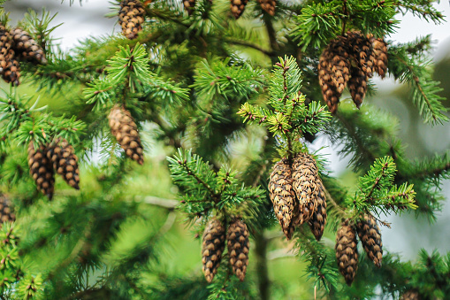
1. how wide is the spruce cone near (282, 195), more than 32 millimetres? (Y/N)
N
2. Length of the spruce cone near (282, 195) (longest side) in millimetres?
59 millimetres
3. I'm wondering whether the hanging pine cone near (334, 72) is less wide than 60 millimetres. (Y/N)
Y
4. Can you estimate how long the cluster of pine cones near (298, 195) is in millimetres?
64 millimetres
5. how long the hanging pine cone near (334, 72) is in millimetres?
64 millimetres
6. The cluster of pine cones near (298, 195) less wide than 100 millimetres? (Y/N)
Y
